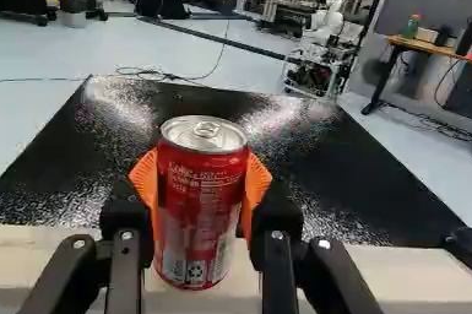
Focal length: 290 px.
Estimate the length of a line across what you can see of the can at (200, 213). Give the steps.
Physical size ≈ 11.6 cm
Edge pixels: (198, 289), (204, 116)
Size in the image = √((204 − 198)² + (289 − 116)²) = 173 px
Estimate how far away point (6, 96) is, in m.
2.015
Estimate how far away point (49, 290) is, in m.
0.103
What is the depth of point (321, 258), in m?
0.117
